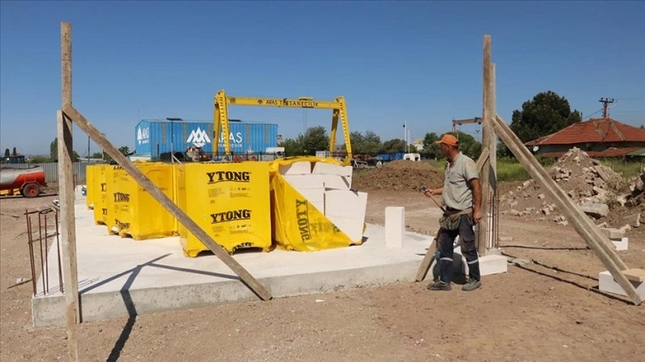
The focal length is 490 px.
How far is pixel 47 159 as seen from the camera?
50.3 m

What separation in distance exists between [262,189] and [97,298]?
8.43 feet

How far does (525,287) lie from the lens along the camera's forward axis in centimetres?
593

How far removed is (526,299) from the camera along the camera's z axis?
5406 millimetres

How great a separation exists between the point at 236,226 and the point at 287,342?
2.57 m

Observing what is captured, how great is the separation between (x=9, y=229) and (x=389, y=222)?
12092 mm

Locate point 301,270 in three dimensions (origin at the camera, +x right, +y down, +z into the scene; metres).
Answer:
(-0.24, 1.03, 5.70)

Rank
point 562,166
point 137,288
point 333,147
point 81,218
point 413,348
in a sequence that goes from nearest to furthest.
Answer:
1. point 413,348
2. point 137,288
3. point 81,218
4. point 562,166
5. point 333,147

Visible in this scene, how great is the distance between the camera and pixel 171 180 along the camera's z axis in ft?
26.3

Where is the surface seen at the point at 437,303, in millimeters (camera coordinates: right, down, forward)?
(1225, 1310, 5254)

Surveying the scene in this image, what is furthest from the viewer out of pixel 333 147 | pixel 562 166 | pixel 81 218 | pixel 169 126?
pixel 169 126

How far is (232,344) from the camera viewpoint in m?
4.21

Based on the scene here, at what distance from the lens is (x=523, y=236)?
1065 cm

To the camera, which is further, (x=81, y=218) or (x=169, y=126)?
(x=169, y=126)

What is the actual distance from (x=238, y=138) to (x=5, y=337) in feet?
109

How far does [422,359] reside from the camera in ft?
12.7

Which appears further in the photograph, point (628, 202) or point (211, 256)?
point (628, 202)

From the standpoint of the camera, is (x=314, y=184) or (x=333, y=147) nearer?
(x=314, y=184)

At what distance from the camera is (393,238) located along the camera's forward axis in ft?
23.3

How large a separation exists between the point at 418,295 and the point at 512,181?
18765 mm

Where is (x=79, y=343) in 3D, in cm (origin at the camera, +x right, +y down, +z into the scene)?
(-211, 141, 428)

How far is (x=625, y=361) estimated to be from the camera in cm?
377

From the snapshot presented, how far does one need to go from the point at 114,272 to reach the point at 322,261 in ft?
7.96
